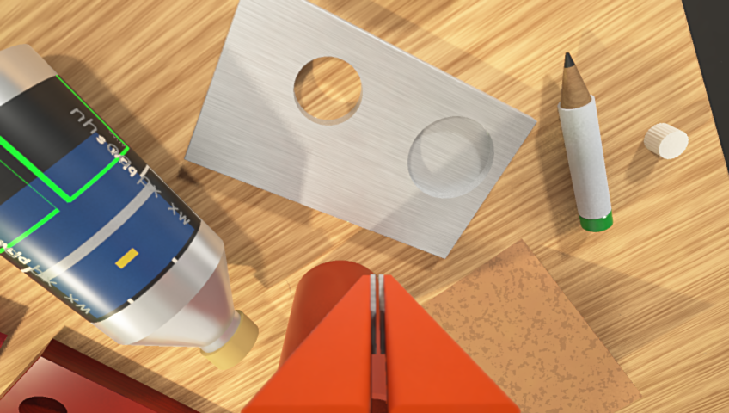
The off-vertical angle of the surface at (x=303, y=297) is 7 degrees.
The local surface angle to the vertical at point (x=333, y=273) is 6 degrees.
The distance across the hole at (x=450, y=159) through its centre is 4.7 cm.
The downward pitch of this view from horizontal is 61 degrees.
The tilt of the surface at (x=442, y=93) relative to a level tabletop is 0 degrees.
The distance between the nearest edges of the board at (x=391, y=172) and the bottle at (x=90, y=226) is 1.4 cm.
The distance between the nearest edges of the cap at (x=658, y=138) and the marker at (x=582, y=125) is 2.8 cm.
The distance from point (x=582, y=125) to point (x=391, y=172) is 9.9 cm.
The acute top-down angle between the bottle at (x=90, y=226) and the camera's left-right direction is 57 degrees.
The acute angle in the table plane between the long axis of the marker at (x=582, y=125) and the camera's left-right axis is 68 degrees.
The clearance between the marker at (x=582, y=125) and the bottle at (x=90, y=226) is 18.6 cm.
